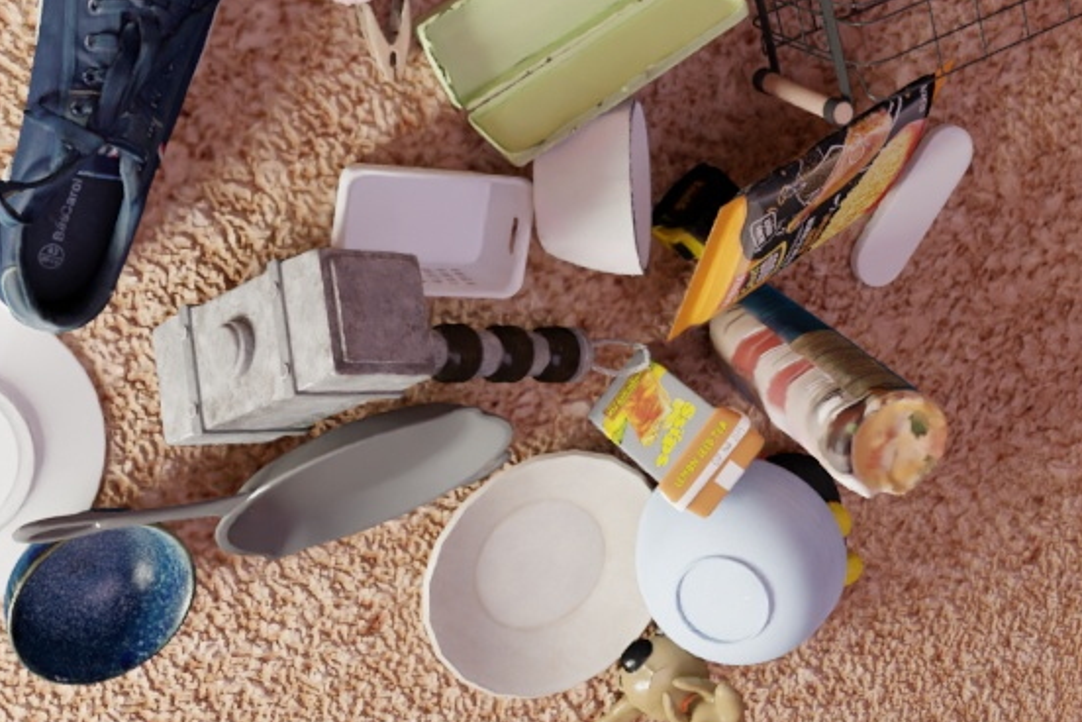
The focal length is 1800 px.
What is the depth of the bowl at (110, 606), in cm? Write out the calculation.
Edges: (2, 606), (190, 606)
Actual span ≈ 11.5 cm
Span in the image = 190 − 2 = 188 px
Depth = focal length × actual span / span in the image = 1800 × 11.5 / 188 = 110.1 cm
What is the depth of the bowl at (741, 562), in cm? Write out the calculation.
Edges: (636, 562), (846, 562)
Actual span ≈ 14.5 cm
Span in the image = 846 − 636 = 210 px
Depth = focal length × actual span / span in the image = 1800 × 14.5 / 210 = 124.3 cm
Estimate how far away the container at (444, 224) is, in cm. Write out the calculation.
Edges: (332, 225), (530, 241)
Actual span ≈ 12.6 cm
Span in the image = √((530 − 332)² + (241 − 225)²) = 199 px
Depth = focal length × actual span / span in the image = 1800 × 12.6 / 199 = 114.0 cm
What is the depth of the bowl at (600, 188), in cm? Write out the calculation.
Edges: (619, 105), (619, 275)
Actual span ≈ 11.0 cm
Span in the image = 275 − 105 = 170 px
Depth = focal length × actual span / span in the image = 1800 × 11.0 / 170 = 116.5 cm
